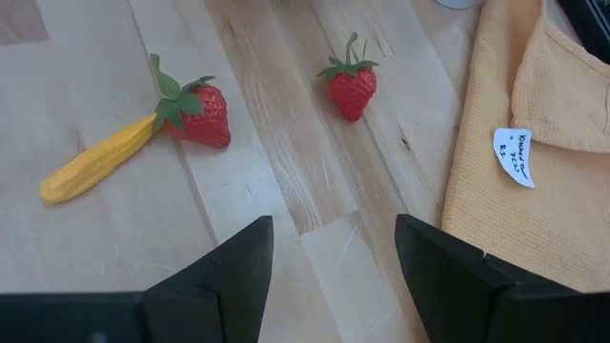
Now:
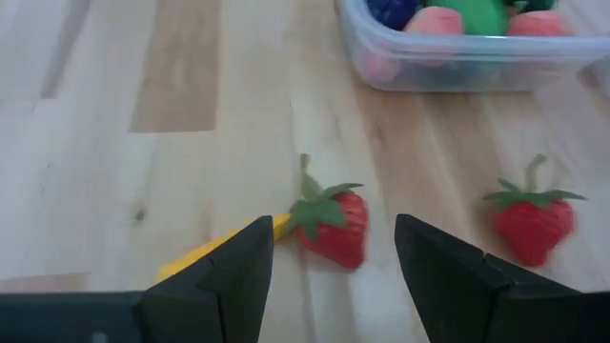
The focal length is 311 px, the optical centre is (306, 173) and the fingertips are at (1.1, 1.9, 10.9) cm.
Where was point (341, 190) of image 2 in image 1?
[196, 83]
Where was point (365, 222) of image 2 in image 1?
[222, 107]
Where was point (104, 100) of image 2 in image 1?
out of view
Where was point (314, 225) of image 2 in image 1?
[178, 117]
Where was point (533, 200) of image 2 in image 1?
[348, 71]
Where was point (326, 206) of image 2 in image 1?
[185, 99]
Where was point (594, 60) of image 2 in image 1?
out of view
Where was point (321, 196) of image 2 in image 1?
[181, 92]
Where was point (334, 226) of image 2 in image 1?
[196, 114]
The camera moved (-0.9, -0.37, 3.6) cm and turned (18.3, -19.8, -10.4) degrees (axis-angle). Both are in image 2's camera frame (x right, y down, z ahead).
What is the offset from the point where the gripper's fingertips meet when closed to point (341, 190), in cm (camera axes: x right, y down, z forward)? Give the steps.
Same point in image 1: (196, 83)
Lens distortion: small, but the parallax is too slight for a reliable depth
Estimated depth ~ 13.4 cm
Right of the camera = (x - centre x) * depth / focal length = (341 - 306) * 13.4 / 311 = 1.5 cm
Down from the camera = (y - centre y) * depth / focal length = (190 - 173) * 13.4 / 311 = 0.7 cm
From the fingertips = (right, down, depth) - fingertips = (1.5, 0.7, 13.4) - (1.1, 1.9, 10.9) = (0.4, -1.2, 2.5) cm
Between the fingers? no
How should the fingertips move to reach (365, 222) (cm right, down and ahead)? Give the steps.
Same point in image 1: (222, 107)
Lens distortion: small
Without the rotation = (222, 107) rotated by (-18.3, 19.8, 10.4) degrees = (336, 205)
Disparity in x = 336 - 365 = -29 px
Pixels from centre = 336 - 306 = 30 px
Depth = (focal length * move right - pixels from centre * move ahead) / disparity = (311 * (-0.9) - 30 * 3.6) / (-29) = (-279.9 - 108) / (-29) = -387.9 / (-29) = 13.4 cm
Right of the camera = (x - centre x) * depth / focal length = (365 - 306) * 13.4 / 311 = 2.5 cm
Down from the camera = (y - centre y) * depth / focal length = (222 - 173) * 13.4 / 311 = 2.1 cm
From the fingertips = (right, down, depth) - fingertips = (2.5, 2.1, 13.4) - (1.1, 1.9, 10.9) = (1.4, 0.2, 2.5) cm
Between the fingers? no
